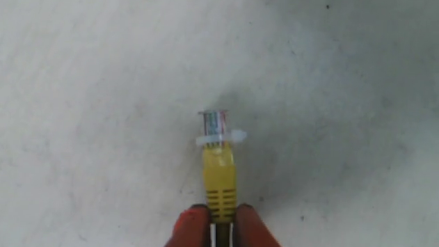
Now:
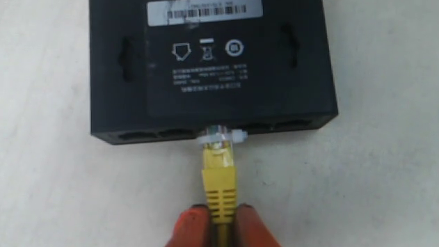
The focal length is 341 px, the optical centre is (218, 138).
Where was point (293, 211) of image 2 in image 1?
[314, 82]
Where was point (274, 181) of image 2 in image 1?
[302, 53]
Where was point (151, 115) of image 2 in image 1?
moved
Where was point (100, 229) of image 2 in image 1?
[139, 69]
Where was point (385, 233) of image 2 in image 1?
[390, 113]
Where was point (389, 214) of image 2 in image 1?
[398, 98]
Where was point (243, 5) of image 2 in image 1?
out of view
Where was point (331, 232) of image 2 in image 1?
[344, 105]
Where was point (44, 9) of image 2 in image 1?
out of view
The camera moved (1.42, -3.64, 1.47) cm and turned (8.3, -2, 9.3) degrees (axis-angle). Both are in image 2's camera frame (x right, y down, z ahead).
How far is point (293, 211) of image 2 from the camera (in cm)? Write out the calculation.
Same point in image 1: (314, 82)
Lens distortion: small
Corrected for the turn = (314, 82) rotated by (-8.3, 2, -9.3) degrees = (319, 116)
Disparity in y = 116 - 211 = -95 px
Pixels from centre = 116 - 138 = -22 px
Depth = (focal length * move down - pixels from centre * move ahead) / disparity = (341 * (-3.64) - (-22) * 1.47) / (-95) = (-1241.24 - (-32.34)) / (-95) = -1208.9 / (-95) = 12.7 cm
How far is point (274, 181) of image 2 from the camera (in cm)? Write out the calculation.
Same point in image 1: (302, 53)
Lens distortion: small
Corrected for the turn = (302, 53) rotated by (-8.3, 2, -9.3) degrees = (302, 90)
Disparity in y = 90 - 181 = -91 px
Pixels from centre = 90 - 138 = -48 px
Depth = (focal length * move down - pixels from centre * move ahead) / disparity = (341 * (-3.64) - (-48) * 1.47) / (-91) = (-1241.24 - (-70.56)) / (-91) = -1170.68 / (-91) = 12.9 cm
